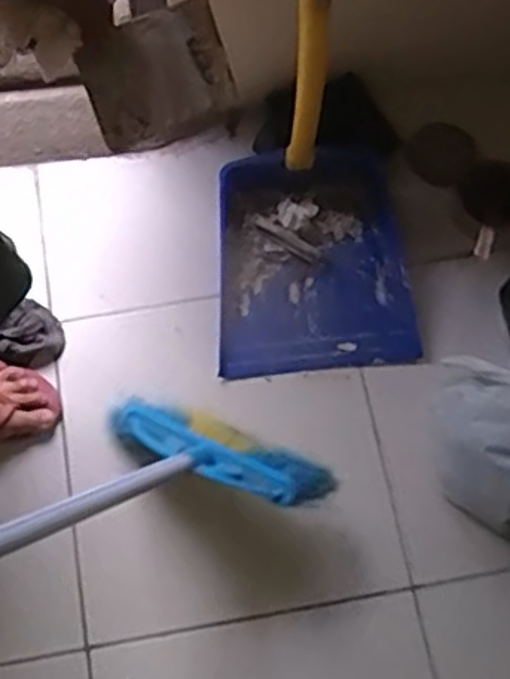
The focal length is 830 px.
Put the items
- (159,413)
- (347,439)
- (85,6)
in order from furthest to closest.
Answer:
(347,439), (159,413), (85,6)

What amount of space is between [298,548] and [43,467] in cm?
31.7

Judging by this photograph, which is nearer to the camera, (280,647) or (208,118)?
(280,647)

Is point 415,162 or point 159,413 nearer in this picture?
point 159,413

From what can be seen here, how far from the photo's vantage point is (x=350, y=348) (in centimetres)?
110.5

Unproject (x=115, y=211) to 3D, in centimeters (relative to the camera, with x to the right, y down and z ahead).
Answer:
(-19.4, -17.8, 112.3)

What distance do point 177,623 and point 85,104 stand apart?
661mm

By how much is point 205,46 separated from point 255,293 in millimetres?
582

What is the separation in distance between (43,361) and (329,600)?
44.6 cm

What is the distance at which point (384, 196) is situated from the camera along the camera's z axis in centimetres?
111.8

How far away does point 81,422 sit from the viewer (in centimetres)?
105.0

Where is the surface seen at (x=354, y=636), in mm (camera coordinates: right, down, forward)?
(109, 329, 1014)

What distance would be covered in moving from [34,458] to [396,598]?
17.87 inches

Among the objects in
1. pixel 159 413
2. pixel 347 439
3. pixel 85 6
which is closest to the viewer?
pixel 85 6

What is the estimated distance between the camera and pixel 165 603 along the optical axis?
1006 millimetres

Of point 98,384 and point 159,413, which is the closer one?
point 159,413

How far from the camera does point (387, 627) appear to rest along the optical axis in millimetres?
1021

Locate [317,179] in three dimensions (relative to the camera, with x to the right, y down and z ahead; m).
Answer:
(0.084, -0.219, 1.109)

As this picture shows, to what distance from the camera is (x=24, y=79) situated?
107.8cm

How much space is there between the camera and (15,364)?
1.055m

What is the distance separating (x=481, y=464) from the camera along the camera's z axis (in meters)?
1.005

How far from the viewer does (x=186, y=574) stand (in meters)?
1.007

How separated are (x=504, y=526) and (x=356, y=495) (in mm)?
178
